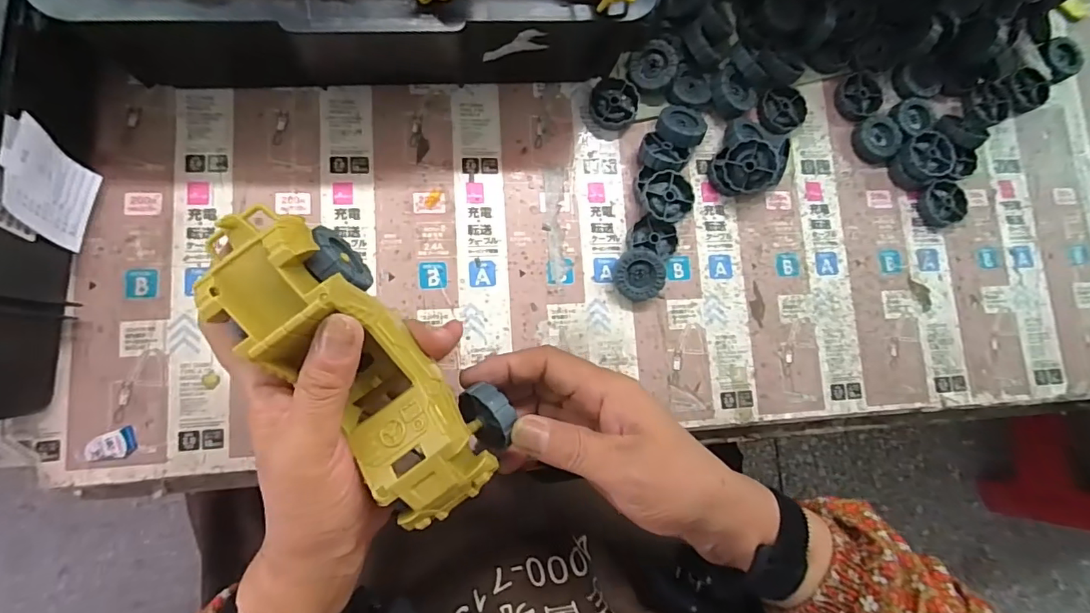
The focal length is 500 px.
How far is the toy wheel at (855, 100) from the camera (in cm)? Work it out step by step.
Opposite edges: (833, 97), (883, 97)
Physical span ≈ 4.4 cm
Apparent span = 883 - 833 = 50 px
Distance = focal length × physical span / apparent span = 500 × 4.4 / 50 = 44.0 cm
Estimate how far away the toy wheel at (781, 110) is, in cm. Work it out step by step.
Opposite edges: (756, 110), (807, 110)
Physical span ≈ 4.3 cm
Apparent span = 807 - 756 = 51 px
Distance = focal length × physical span / apparent span = 500 × 4.3 / 51 = 42.2 cm
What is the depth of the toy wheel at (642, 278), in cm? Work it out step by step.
Opposite edges: (639, 247), (639, 302)
Physical span ≈ 4.2 cm
Apparent span = 302 - 247 = 55 px
Distance = focal length × physical span / apparent span = 500 × 4.2 / 55 = 38.2 cm
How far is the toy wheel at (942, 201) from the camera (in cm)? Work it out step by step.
Opposite edges: (915, 205), (968, 205)
Physical span ≈ 4.6 cm
Apparent span = 968 - 915 = 53 px
Distance = focal length × physical span / apparent span = 500 × 4.6 / 53 = 43.4 cm
